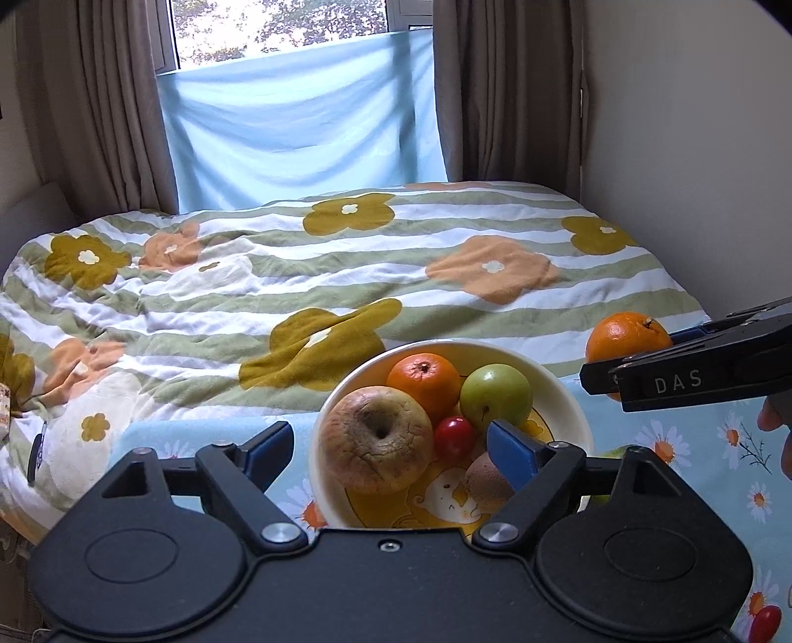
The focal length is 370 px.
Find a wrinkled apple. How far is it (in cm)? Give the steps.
Location: (375, 441)
Endpoints: (320, 440), (433, 440)
Size in the image = 433 - 320 = 113 px
Real size ~ 7.1 cm
Depth = focal length * real size / size in the image = 370 * 7.1 / 113 = 23.2 cm
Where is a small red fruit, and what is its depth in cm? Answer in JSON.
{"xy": [454, 436], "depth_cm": 24.7}
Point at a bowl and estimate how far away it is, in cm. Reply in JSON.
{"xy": [569, 396], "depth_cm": 25.9}
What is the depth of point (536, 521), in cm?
6.5
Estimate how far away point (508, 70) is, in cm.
102.0
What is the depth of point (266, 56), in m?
1.028
